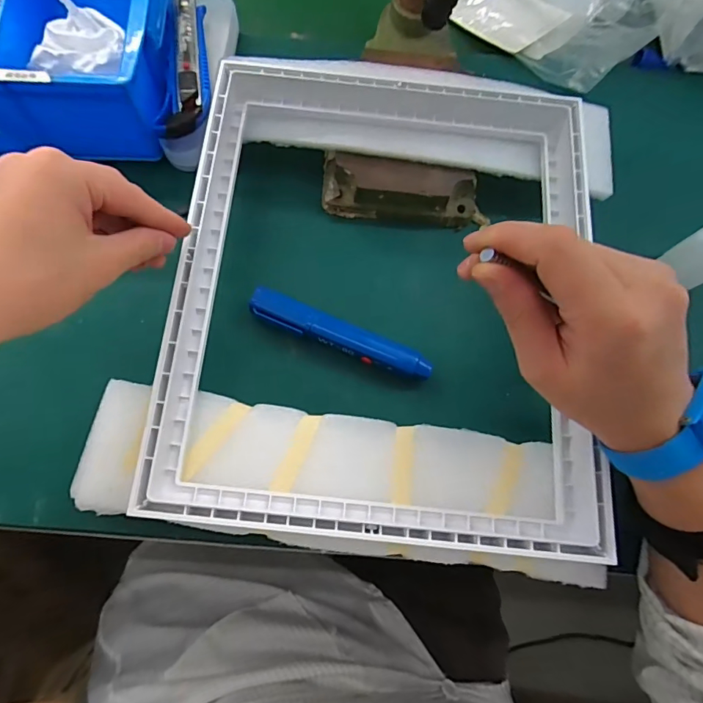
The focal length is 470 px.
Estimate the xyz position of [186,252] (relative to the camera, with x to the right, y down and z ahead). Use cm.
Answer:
(-10.9, -6.5, 30.0)

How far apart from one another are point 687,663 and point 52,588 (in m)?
0.849

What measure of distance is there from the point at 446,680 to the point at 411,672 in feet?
0.136

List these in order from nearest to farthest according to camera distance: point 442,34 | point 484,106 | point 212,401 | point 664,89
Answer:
point 212,401 < point 484,106 < point 442,34 < point 664,89

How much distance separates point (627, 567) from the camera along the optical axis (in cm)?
33.6

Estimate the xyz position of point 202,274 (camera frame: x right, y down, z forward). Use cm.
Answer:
(-10.4, -5.3, 31.7)

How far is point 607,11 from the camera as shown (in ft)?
1.500

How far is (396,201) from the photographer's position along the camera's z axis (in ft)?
1.223

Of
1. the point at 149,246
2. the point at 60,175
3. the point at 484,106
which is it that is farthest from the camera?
the point at 484,106

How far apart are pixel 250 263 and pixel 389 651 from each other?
1.306 ft

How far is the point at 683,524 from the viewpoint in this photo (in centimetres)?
26.5

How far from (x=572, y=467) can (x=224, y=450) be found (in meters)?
0.222

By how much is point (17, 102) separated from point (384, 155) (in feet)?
0.887

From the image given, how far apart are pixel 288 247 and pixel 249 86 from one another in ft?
0.401

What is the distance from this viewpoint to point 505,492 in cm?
30.4

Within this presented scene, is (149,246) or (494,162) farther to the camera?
(494,162)

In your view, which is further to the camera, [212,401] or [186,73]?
[186,73]

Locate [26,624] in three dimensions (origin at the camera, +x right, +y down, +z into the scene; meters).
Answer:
(-0.475, 0.398, 0.661)

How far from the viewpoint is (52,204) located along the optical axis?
0.203 metres

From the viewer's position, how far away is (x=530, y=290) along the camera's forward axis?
0.219 meters

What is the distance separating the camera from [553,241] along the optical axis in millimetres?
198

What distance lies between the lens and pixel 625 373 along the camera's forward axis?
20.7 cm

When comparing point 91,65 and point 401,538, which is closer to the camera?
point 401,538
